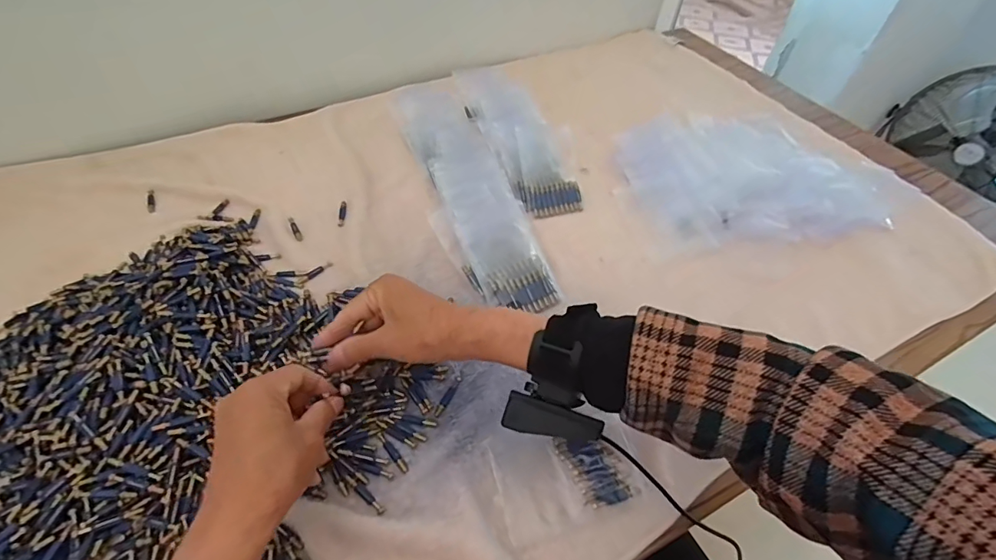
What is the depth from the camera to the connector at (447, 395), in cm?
41.3
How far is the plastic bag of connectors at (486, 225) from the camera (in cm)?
52.5
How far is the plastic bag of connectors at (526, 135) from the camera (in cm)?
63.3
